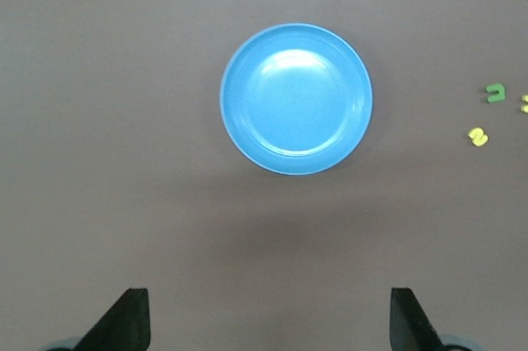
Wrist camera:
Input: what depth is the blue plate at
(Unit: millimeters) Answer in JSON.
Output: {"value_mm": 552}
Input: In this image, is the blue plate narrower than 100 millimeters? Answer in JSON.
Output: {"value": false}
